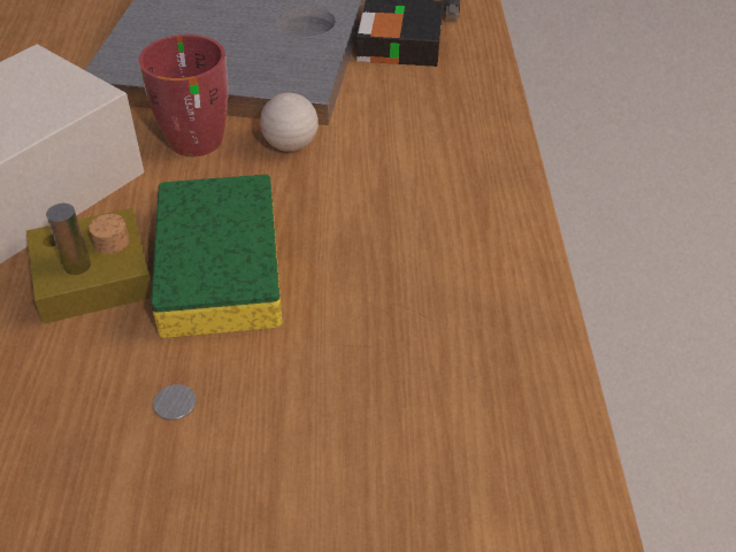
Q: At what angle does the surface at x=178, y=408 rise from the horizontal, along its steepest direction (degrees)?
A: 0°
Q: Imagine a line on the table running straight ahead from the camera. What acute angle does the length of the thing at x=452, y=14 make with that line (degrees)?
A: 4°
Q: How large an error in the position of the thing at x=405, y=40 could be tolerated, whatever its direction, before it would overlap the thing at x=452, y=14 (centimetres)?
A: 0.5 cm
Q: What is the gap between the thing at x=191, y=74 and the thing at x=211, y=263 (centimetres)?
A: 5.5 cm
